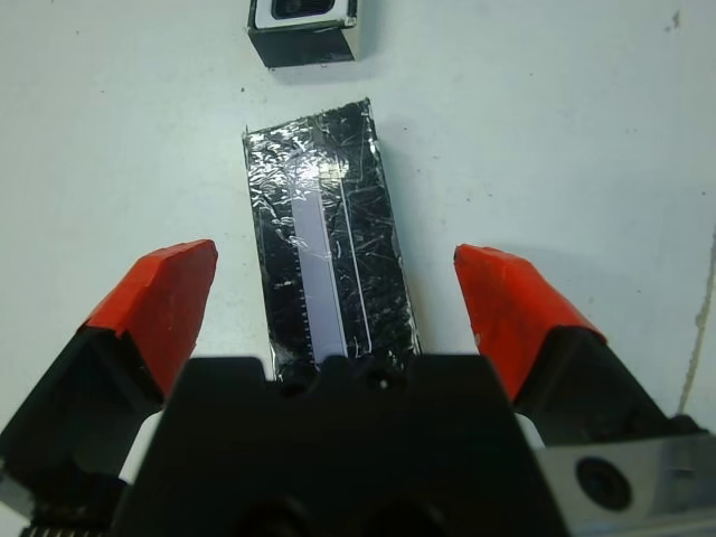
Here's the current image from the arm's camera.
Prompt: Does the gap between the lens and the surface at [99, 234] exceed 0.1m?
Response: Yes.

Prompt: Does the gap between the lens and the surface at [279, 58] exceed 0.35m?
Response: No.

Prompt: Does the gap between the lens and the surface at [502, 473] exceed 0.02m?
Response: Yes.

Prompt: Does the gap between the lens and the surface at [69, 436] exceed 0.03m?
Response: Yes.

Prompt: Does the gap between the lens and the surface at [327, 344] exceed 0.17m?
Response: No.

Prompt: Does the gap between the lens and the surface at [227, 31] exceed 0.075m?
Response: Yes.

